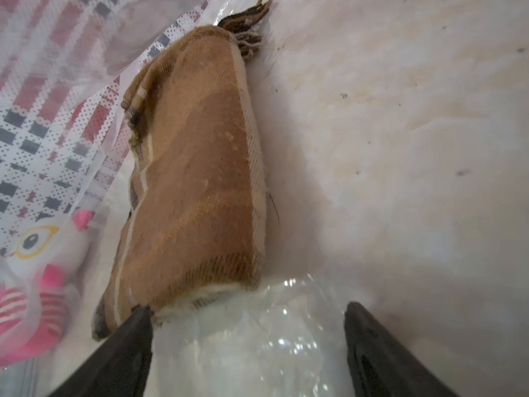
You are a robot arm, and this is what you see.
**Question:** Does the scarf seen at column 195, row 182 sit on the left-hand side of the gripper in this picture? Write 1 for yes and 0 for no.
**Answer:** 1

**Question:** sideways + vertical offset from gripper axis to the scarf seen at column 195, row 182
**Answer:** 2.9 centimetres to the left, then 2.6 centimetres up

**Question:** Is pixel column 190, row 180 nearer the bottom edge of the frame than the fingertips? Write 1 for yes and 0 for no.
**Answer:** 0

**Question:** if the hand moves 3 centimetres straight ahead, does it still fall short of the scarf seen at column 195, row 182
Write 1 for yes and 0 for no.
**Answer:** 1

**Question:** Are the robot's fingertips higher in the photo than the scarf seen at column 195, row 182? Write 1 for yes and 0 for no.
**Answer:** 0

